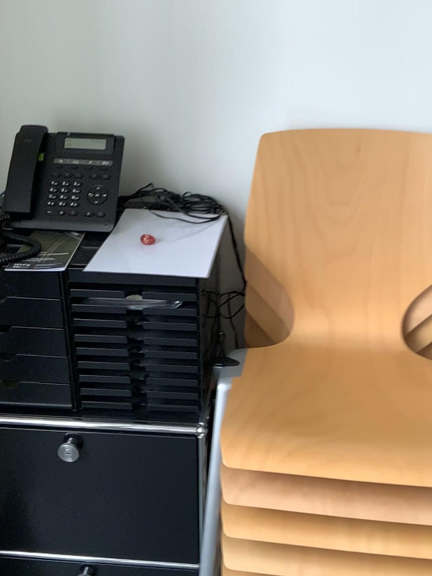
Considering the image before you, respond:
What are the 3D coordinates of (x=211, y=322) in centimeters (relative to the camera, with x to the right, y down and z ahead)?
(-1, 8, 158)

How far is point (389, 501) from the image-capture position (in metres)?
1.04

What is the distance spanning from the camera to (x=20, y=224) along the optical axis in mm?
1275

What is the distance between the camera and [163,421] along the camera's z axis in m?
1.30

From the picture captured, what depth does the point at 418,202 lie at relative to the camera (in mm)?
1298

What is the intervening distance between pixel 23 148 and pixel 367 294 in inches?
31.7

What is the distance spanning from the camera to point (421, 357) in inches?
53.1

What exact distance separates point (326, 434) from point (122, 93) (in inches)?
31.9

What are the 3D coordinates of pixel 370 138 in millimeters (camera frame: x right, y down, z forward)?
(302, -292, 1307)

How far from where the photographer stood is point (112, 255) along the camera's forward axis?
3.92 ft

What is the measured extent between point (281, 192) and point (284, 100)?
0.62 feet

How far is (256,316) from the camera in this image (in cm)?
144

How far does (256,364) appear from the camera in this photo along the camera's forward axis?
1.28 m

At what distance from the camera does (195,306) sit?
1220 millimetres

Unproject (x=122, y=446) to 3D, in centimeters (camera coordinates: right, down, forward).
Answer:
(-18, 30, 130)

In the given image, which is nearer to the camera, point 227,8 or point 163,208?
point 227,8

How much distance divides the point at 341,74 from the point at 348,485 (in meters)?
0.76

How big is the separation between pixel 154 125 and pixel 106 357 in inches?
19.6

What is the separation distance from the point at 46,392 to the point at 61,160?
464mm

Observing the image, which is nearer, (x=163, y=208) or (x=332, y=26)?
(x=332, y=26)
